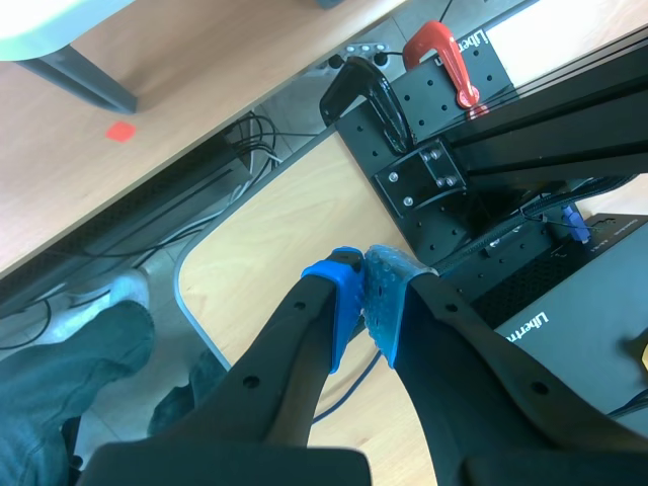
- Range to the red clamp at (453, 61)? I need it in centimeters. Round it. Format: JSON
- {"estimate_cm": 40}
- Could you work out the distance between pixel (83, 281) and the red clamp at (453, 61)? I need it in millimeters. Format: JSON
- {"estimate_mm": 1007}
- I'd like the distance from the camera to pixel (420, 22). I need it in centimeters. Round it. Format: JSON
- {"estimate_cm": 107}
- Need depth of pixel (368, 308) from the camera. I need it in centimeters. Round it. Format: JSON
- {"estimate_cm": 13}
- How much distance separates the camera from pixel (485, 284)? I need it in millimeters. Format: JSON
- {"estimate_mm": 447}
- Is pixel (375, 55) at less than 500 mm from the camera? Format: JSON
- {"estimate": false}
